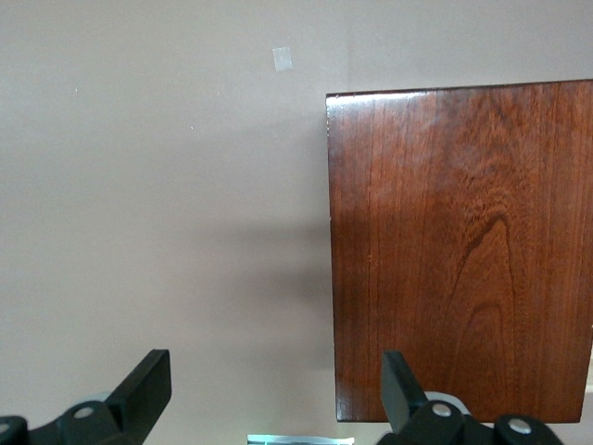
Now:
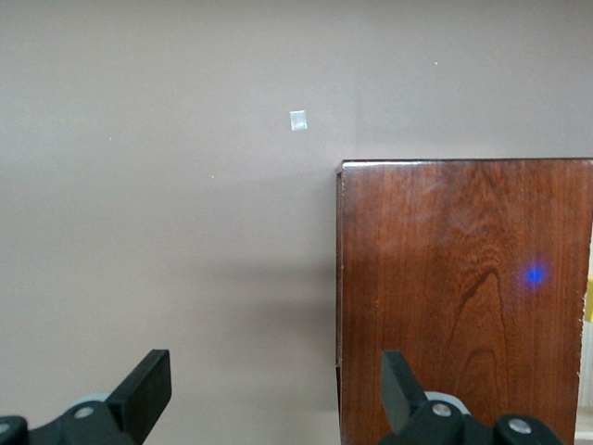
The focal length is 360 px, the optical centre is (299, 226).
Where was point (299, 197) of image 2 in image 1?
[288, 147]
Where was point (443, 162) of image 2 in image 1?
[444, 92]
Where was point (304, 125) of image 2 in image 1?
[289, 64]
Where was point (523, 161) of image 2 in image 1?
[540, 86]
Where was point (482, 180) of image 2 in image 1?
[490, 111]
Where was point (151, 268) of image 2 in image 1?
[135, 230]
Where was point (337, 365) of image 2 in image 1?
[335, 323]
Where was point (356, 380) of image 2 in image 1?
[349, 340]
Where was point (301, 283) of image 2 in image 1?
[294, 239]
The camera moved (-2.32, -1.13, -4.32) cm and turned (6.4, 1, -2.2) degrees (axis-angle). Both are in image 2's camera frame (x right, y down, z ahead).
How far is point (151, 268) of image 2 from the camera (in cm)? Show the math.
In image 1: (135, 230)
Lens distortion: small
With the camera's turn undone = (135, 230) rotated by (-6.4, -1, 2.2) degrees = (125, 264)
Parallax in x = 125 - 151 = -26 px
Pixels from centre = 125 - 299 = -174 px
Depth = (focal length * move right - pixels from centre * move ahead) / parallax = (360 * (-2.32) - (-174) * (-4.32)) / (-26) = (-835.2 - 751.68) / (-26) = -1586.88 / (-26) = 61.0 cm
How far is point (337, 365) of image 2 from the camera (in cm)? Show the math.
In image 1: (335, 323)
Lens distortion: small
With the camera's turn undone = (335, 323) rotated by (-6.4, -1, 2.2) degrees = (325, 369)
Parallax in x = 325 - 337 = -12 px
Pixels from centre = 325 - 299 = 26 px
Depth = (focal length * move right - pixels from centre * move ahead) / parallax = (360 * (-2.32) - 26 * (-4.32)) / (-12) = (-835.2 - (-112.32)) / (-12) = -722.88 / (-12) = 60.2 cm
